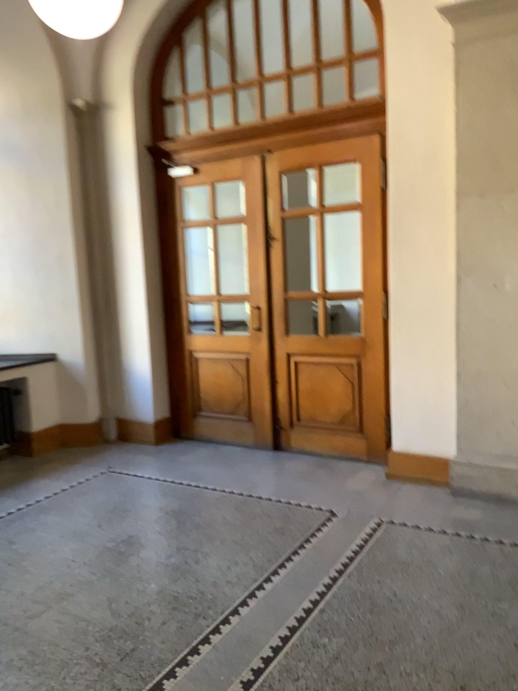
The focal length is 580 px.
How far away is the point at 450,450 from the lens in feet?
13.6

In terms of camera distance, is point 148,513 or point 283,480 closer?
point 148,513

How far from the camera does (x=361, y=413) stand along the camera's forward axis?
4836 millimetres

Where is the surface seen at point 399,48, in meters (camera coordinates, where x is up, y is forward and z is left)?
(2.02, 4.04, -0.99)

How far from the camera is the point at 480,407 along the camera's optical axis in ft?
12.9

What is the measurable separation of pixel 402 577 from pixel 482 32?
3.30 m

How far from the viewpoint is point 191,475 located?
4.59 m

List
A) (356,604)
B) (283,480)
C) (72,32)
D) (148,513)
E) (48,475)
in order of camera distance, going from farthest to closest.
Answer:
(48,475) → (283,480) → (148,513) → (72,32) → (356,604)

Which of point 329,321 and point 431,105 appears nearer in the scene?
point 431,105

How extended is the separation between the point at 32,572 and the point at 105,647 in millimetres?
873

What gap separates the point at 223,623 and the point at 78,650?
64 cm

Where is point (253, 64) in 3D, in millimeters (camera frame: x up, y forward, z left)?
(2344, 4961, 36)

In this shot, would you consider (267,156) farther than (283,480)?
Yes

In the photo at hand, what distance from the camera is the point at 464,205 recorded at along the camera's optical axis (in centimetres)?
385

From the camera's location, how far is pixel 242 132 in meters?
4.99

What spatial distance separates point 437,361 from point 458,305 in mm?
463

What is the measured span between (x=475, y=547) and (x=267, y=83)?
3891mm

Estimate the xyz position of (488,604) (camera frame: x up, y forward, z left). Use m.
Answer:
(-1.23, 2.68, -1.07)

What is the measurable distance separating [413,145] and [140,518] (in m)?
3.16

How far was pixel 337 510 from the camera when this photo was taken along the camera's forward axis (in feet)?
12.5

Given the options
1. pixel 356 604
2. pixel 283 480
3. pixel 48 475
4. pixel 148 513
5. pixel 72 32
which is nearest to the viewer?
pixel 356 604

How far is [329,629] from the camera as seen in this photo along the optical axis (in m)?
2.57

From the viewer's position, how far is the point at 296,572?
3.06 metres
